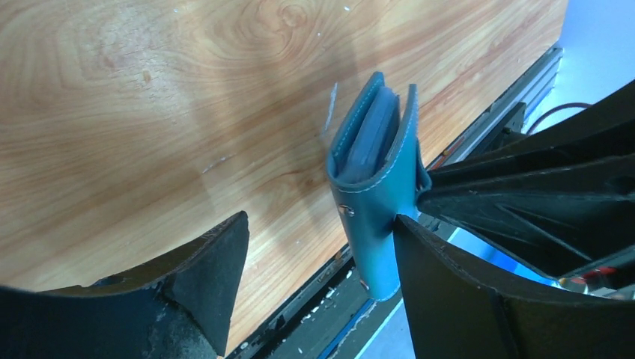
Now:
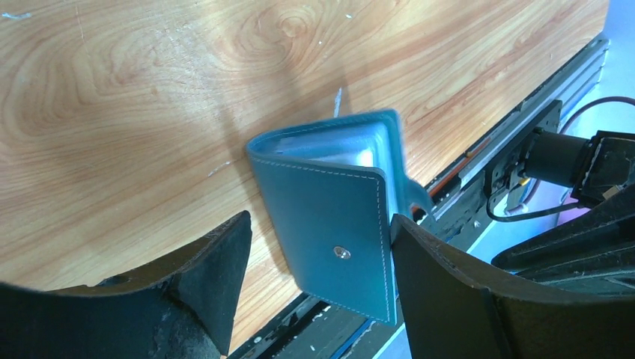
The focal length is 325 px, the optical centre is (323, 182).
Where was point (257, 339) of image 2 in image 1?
[244, 344]
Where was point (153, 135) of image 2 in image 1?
[145, 127]
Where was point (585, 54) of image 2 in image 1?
[543, 61]
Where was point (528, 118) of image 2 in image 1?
[497, 119]
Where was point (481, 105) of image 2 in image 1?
[460, 105]
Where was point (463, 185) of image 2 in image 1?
hidden
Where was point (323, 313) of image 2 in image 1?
[311, 314]
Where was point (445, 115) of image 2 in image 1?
[428, 113]
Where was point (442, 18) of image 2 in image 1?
[430, 17]
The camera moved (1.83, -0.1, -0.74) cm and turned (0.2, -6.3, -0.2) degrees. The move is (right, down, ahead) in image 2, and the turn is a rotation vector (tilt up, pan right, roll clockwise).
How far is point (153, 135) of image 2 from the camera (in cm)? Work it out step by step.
Match in image 1: (145, 127)
Lens distortion: small
With the camera's turn undone = (145, 127) rotated by (-0.2, 6.3, 0.2) degrees = (189, 130)
Disparity in x = 189 - 153 = 36 px
Pixels from centre = 189 - 323 = -134 px
Depth = (focal length · move right - pixels from centre · move ahead) / disparity = (325 · 1.83 - (-134) · (-0.74)) / 36 = (594.75 - 99.16) / 36 = 495.59 / 36 = 13.8 cm
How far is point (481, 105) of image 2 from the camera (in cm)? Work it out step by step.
Match in image 1: (460, 105)
Lens distortion: small
With the camera's turn undone = (460, 105) rotated by (-0.2, 6.3, 0.2) degrees = (504, 103)
Disparity in x = 504 - 481 = 23 px
Pixels from centre = 504 - 323 = 181 px
Depth = (focal length · move right - pixels from centre · move ahead) / disparity = (325 · 1.83 - 181 · (-0.74)) / 23 = (594.75 - (-133.94)) / 23 = 728.69 / 23 = 31.7 cm
